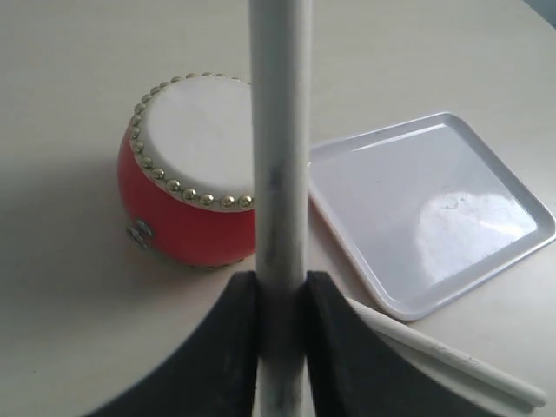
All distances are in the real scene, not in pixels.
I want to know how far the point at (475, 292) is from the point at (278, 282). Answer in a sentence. The real-world distance between the point at (475, 292) and the point at (278, 282) is approximately 357 millimeters.
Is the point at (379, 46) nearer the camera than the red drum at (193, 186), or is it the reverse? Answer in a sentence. Of the red drum at (193, 186) and the point at (379, 46), the one nearer the lens is the red drum at (193, 186).
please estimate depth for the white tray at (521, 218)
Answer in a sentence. The image puts the white tray at (521, 218) at a depth of 468 millimeters.
